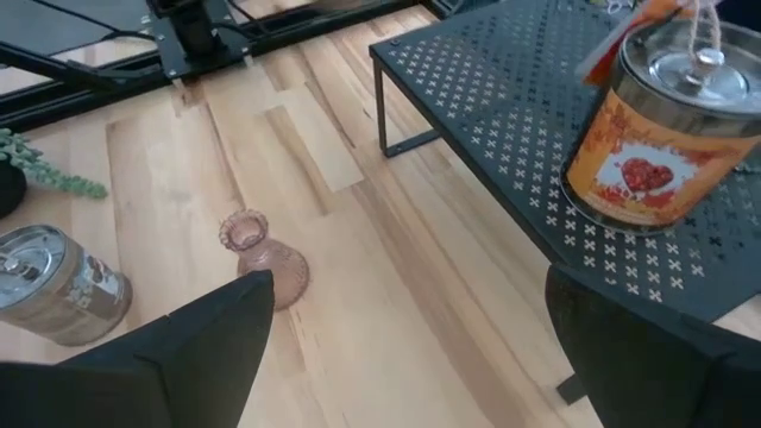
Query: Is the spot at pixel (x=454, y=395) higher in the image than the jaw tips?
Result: No.
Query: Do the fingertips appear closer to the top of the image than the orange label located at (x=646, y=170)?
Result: No.
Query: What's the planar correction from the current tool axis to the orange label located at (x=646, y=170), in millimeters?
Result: Translate 125 mm right and 9 mm up.
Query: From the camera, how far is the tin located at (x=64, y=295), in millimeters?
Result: Its depth is about 305 mm.
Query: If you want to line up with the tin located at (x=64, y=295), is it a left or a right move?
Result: That's left.
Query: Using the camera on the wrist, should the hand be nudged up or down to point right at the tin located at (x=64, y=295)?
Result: Move down in the image.
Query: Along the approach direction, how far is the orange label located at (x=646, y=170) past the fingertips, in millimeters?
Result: Roughly 93 mm.
